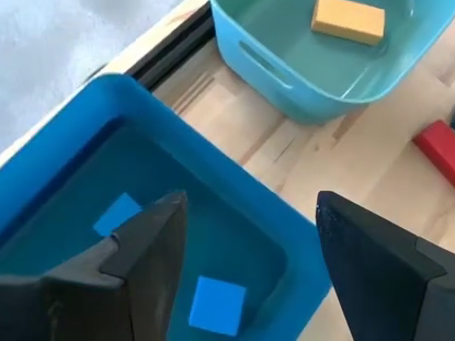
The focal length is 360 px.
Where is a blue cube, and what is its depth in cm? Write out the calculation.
Location: (217, 304)
Endpoints: (193, 300), (242, 312)
Size in pixels = √((242 - 193)² + (312 - 300)²) = 50 px
Real size ≈ 3.1 cm
Depth = focal length × real size / size in pixels = 360 × 3.1 / 50 = 22.3 cm
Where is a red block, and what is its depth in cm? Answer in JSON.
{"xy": [446, 150], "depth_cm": 27.9}
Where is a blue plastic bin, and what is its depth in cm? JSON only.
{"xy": [115, 147], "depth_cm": 27.1}
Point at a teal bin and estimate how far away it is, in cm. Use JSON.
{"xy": [319, 74], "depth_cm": 30.5}
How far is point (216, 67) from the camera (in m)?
0.302
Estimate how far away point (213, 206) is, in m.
0.266
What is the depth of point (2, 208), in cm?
22.4
